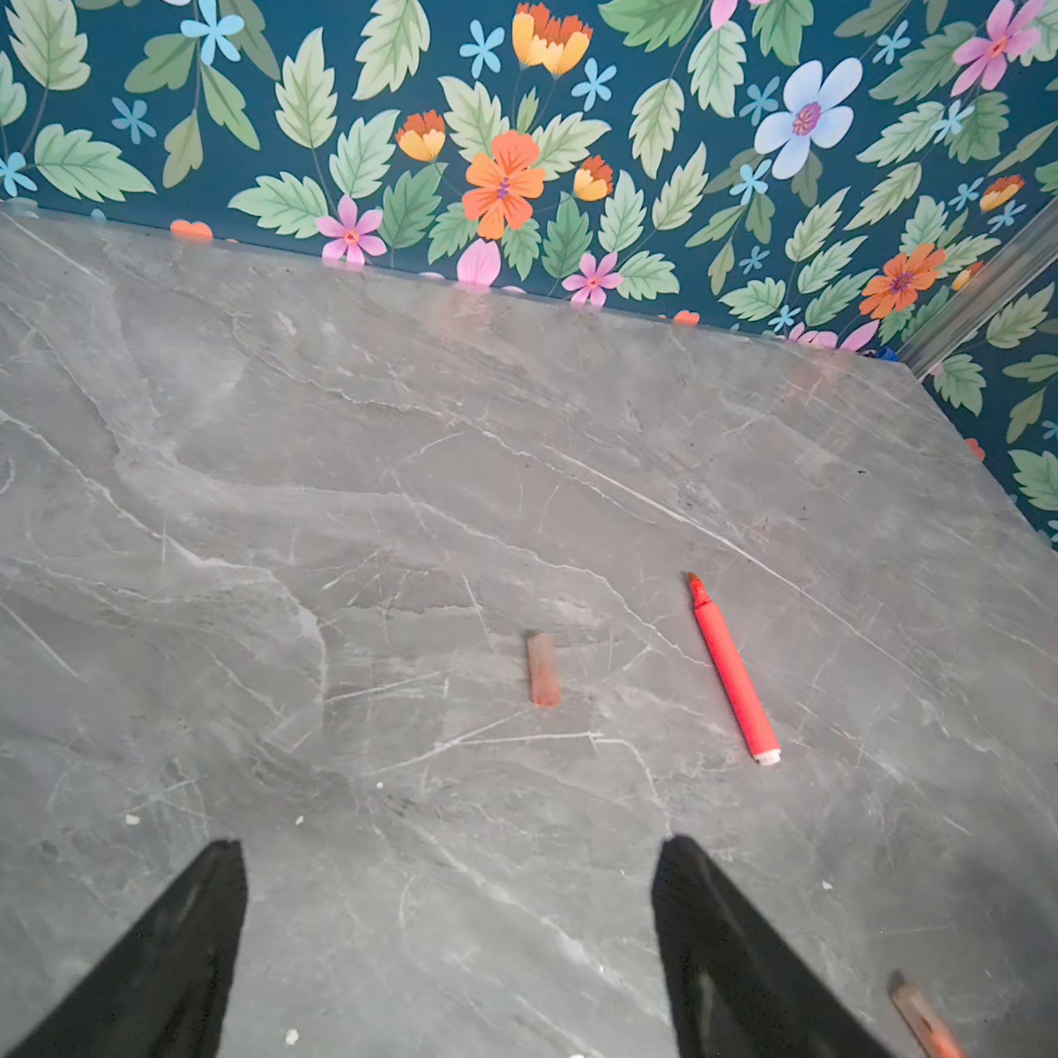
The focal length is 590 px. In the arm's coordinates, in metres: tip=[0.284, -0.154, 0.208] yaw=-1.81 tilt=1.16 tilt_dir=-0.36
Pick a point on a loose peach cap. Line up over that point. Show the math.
Loose peach cap: at (544, 671)
Going straight down, the gripper lands at: (311, 982)
Error right in the image ≈ 0.110 m
Error up in the image ≈ 0.137 m
Image right, in the arm's axes = (cos(yaw), sin(yaw)) = (cos(-1.81), sin(-1.81)) = (-0.237, -0.972)
Image up, in the arm's axes = (-sin(yaw), cos(yaw)) = (0.972, -0.237)
Move = error right * image right + error up * image up = 0.110 * (-0.237, -0.972) + 0.137 * (0.972, -0.237) = (0.107, -0.139) m
New position = tip + move = (0.284, -0.154) + (0.107, -0.139) = (0.391, -0.293) m
Length of the move = sqrt(0.107^2 + (-0.139)^2) = 0.175 m
Lined up before the move (within 0.02 m)? 0.175 >= 0.02, so no
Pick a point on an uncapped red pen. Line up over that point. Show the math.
Uncapped red pen: at (733, 668)
Going straight down, the gripper lands at: (311, 982)
Error right in the image ≈ 0.240 m
Error up in the image ≈ 0.154 m
Image right, in the arm's axes = (cos(yaw), sin(yaw)) = (cos(-1.81), sin(-1.81)) = (-0.237, -0.972)
Image up, in the arm's axes = (-sin(yaw), cos(yaw)) = (0.972, -0.237)
Move = error right * image right + error up * image up = 0.240 * (-0.237, -0.972) + 0.154 * (0.972, -0.237) = (0.093, -0.270) m
New position = tip + move = (0.284, -0.154) + (0.093, -0.270) = (0.377, -0.424) m
Length of the move = sqrt(0.093^2 + (-0.270)^2) = 0.286 m
Lined up before the move (within 0.02 m)? 0.286 >= 0.02, so no
